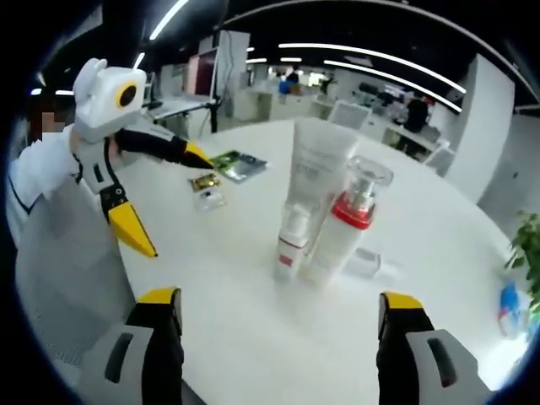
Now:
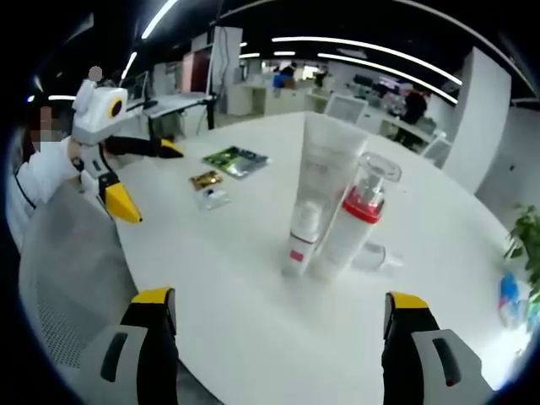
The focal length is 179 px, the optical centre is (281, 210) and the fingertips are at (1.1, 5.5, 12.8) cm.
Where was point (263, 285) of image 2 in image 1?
[256, 290]
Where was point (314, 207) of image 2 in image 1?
[302, 211]
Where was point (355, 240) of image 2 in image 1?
[346, 246]
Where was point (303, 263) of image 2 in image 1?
[293, 268]
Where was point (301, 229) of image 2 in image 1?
[289, 233]
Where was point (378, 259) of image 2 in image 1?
[373, 267]
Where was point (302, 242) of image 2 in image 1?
[290, 246]
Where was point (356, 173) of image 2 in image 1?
[345, 176]
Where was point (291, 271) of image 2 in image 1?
[283, 276]
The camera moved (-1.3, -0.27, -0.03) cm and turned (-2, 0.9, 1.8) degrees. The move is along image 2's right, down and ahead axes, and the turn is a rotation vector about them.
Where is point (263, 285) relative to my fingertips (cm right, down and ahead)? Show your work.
In image 1: (256, 290)
Lens distortion: too large to triangulate
Depth ~ 21.6 cm
Right of the camera ~ -2.3 cm
Down from the camera ~ 9.7 cm
Offset = (right, down, depth) - fingertips = (-2.3, 9.7, 21.6) - (1.1, 5.5, 12.8) = (-3.4, 4.2, 8.8) cm
If I closed now, would that point be between the fingertips? no
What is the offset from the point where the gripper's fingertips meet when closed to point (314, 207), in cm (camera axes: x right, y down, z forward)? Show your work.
In image 1: (302, 211)
Lens distortion: small
Without the rotation = (302, 211) rotated by (2, -0.9, -1.8) degrees = (299, 204)
Disparity in x = 299 - 314 = -15 px
Pixels from centre = 299 - 281 = 18 px
Depth = (focal length * move right - pixels from centre * move ahead) / disparity = (179 * (-1.3) - 18 * (-0.03)) / (-15) = (-232.7 - (-0.54)) / (-15) = -232.16 / (-15) = 15.5 cm
Right of the camera = (x - centre x) * depth / focal length = (314 - 281) * 15.5 / 179 = 2.9 cm
Down from the camera = (y - centre y) * depth / focal length = (207 - 210) * 15.5 / 179 = -0.3 cm
Offset = (right, down, depth) - fingertips = (2.9, -0.3, 15.5) - (1.1, 5.5, 12.8) = (1.8, -5.8, 2.7) cm
If I closed now, would that point be between the fingertips? no
